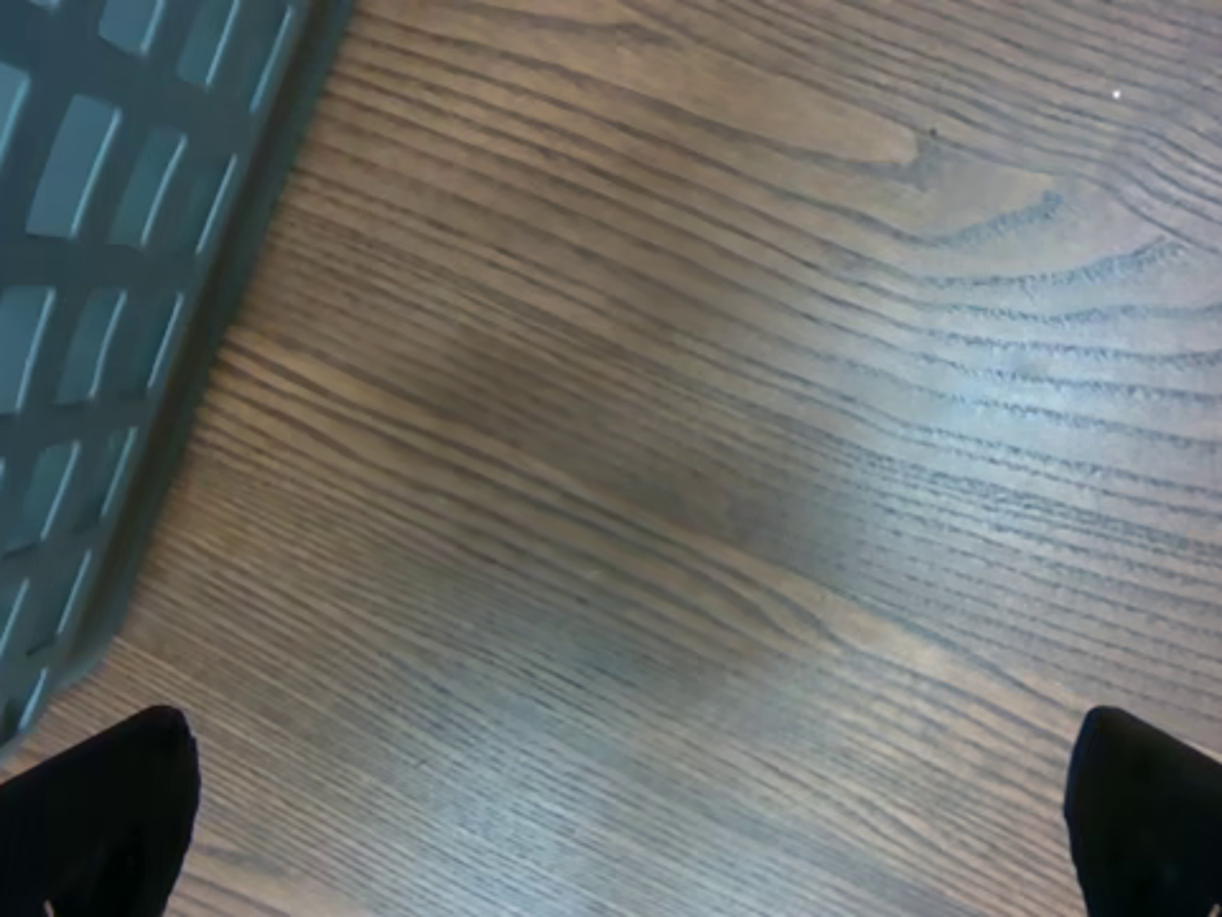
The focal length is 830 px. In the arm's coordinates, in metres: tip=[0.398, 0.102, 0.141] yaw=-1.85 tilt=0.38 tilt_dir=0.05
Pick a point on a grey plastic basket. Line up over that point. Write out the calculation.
Grey plastic basket: pixel (52, 138)
Spot straight below the gripper: (682, 529)
Error right in the picture ≈ -0.105 m
Error up in the picture ≈ 0.083 m
Picture right, in the arm's axes = (cos(yaw), sin(yaw)) = (cos(-1.85), sin(-1.85)) = (-0.276, -0.961)
Picture up, in the arm's axes = (-sin(yaw), cos(yaw)) = (0.961, -0.276)
Move = error right × picture right + error up × picture up = -0.105 × (-0.276, -0.961) + 0.083 × (0.961, -0.276) = (0.109, 0.078) m
New position = tip + move = (0.398, 0.102) + (0.109, 0.078) = (0.507, 0.180) m
Length of the move = √(0.109² + 0.078²) = 0.134 m
Lined up before the move (within 0.02 m)? 0.134 ≥ 0.02, so no
